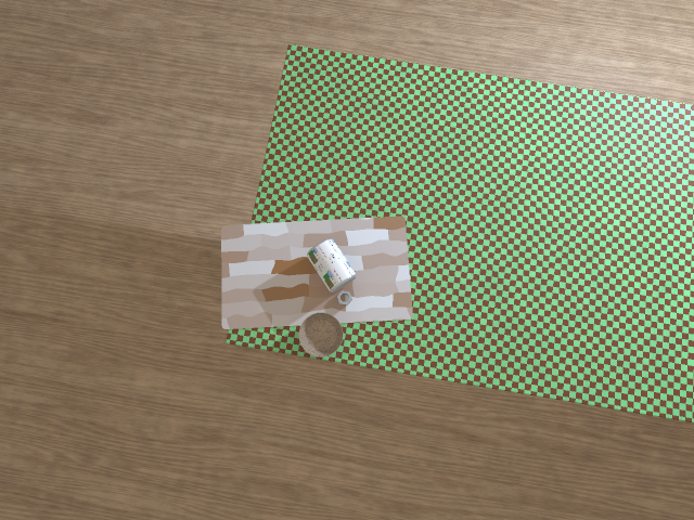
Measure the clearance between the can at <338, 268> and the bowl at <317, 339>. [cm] 5
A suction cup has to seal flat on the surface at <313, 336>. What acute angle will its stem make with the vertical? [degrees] 0
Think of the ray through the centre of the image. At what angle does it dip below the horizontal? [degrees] 79
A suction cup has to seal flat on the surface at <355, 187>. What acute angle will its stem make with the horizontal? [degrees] 90
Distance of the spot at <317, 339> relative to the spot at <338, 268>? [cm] 18
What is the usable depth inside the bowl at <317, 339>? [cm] 3
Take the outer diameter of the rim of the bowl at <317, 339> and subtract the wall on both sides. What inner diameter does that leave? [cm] 10
